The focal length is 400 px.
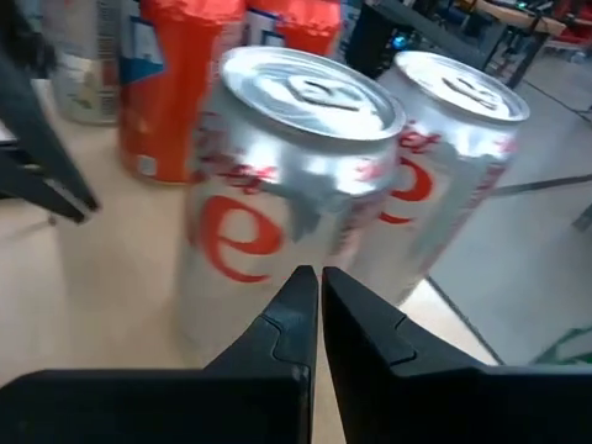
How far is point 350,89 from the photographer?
0.404 feet

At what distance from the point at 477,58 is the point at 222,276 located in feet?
11.207

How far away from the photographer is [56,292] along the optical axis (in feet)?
1.093

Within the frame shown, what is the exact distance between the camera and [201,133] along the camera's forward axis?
0.348 ft

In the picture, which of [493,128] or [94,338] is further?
[94,338]

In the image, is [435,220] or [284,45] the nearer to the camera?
[435,220]

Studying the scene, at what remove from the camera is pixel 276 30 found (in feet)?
0.715

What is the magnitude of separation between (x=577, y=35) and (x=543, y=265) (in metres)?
4.683

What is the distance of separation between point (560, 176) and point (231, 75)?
3.440 m

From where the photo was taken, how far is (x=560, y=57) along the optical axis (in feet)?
17.618

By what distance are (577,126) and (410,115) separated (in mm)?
4721

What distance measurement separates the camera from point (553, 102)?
4.285 metres

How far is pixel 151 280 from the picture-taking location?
0.198m

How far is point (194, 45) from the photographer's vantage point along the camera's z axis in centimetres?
19.1

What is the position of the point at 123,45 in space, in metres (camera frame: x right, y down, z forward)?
(-0.086, -0.088, 0.196)

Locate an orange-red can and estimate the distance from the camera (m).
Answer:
(180, 85), 0.203 m

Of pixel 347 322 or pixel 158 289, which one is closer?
pixel 347 322

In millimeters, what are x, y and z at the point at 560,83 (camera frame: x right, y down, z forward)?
(3072, -1612, 4645)
